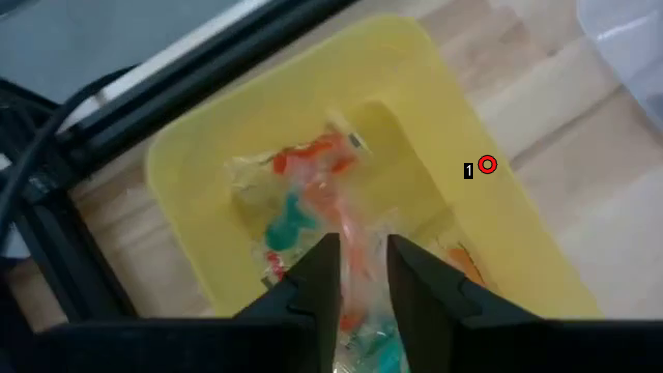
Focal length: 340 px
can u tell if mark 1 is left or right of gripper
Right
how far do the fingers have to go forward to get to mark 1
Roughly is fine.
5 centimetres
